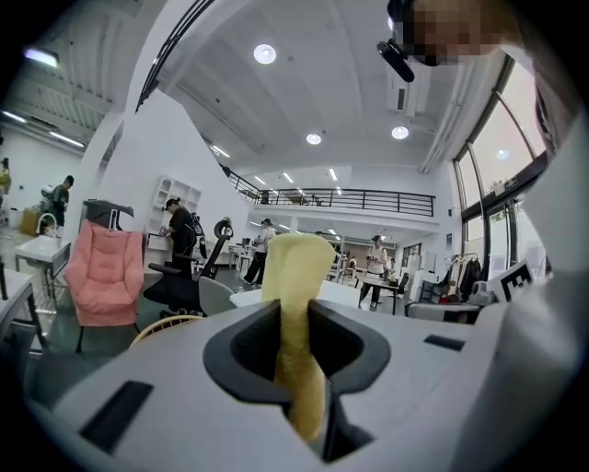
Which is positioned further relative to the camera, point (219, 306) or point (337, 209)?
point (337, 209)

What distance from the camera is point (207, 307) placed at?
709 mm

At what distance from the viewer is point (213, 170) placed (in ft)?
10.02

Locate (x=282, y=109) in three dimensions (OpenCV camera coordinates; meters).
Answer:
(-0.442, -4.699, 4.216)

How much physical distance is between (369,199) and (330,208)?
5.261ft

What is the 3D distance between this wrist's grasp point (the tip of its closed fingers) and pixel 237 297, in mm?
648

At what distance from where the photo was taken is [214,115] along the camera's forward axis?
4248mm

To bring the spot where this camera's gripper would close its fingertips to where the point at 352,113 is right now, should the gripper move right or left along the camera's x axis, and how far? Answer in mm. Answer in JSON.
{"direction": "right", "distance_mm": 2067}

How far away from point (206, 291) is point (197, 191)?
2.96 metres

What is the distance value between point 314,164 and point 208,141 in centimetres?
555.0

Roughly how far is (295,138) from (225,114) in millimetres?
3277

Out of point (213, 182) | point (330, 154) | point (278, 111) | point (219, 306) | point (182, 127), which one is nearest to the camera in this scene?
point (219, 306)

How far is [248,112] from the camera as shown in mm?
4399

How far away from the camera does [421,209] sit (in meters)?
3.94

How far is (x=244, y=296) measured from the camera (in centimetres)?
65.7

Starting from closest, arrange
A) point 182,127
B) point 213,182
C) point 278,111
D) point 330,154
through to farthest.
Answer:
1. point 182,127
2. point 213,182
3. point 278,111
4. point 330,154

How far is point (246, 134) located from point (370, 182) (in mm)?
5992

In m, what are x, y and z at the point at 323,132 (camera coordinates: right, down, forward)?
(1.224, -4.123, 4.883)

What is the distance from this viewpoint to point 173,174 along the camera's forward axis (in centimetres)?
218.6

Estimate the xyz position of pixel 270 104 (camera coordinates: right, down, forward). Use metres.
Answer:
(-0.883, -4.792, 4.032)

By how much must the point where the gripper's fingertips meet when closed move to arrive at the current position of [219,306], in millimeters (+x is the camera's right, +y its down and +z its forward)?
(-439, 377, 579)

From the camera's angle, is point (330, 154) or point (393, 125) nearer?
point (393, 125)

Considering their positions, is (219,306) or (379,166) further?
(379,166)

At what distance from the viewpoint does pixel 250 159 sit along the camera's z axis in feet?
23.23

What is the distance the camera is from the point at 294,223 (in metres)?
5.77

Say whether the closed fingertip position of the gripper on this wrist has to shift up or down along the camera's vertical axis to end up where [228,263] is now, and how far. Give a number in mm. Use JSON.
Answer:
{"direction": "down", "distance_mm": 914}

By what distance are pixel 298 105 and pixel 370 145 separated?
10.564ft
